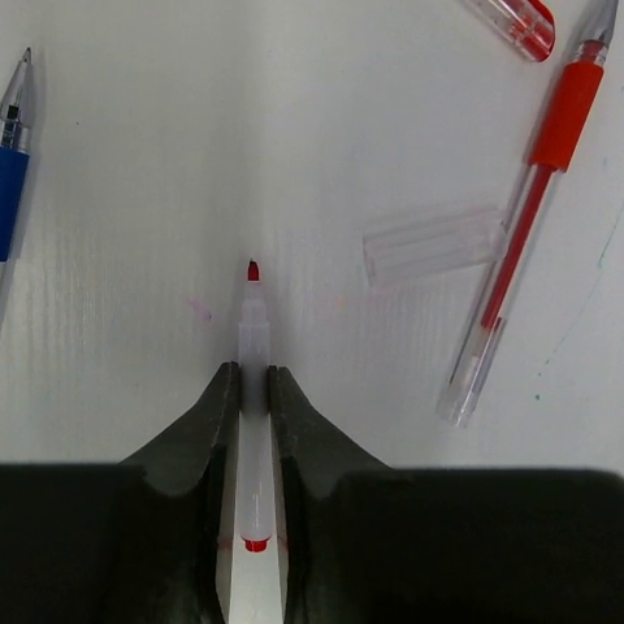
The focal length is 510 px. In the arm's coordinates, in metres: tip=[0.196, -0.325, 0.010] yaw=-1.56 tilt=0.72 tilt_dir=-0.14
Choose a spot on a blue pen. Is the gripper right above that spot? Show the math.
Blue pen: at (0, 174)
Going straight down, the gripper lands at: (258, 382)
Offset right in the picture ~ -0.067 m
Offset up in the picture ~ 0.057 m
Picture right, in the arm's axes = (cos(yaw), sin(yaw)) = (cos(-1.56), sin(-1.56)) = (0.011, -1.000)
Picture up, in the arm's axes = (-sin(yaw), cos(yaw)) = (1.000, 0.011)
Move = offset right * picture right + offset up * picture up = -0.067 * (0.011, -1.000) + 0.057 * (1.000, 0.011) = (0.056, 0.068) m
Goal = tip + move = (0.196, -0.325) + (0.056, 0.068) = (0.252, -0.257) m
Length of the move = sqrt(0.056**2 + 0.068**2) = 0.088 m
Lined up (within 0.02 m)? 0.088 >= 0.02, so no
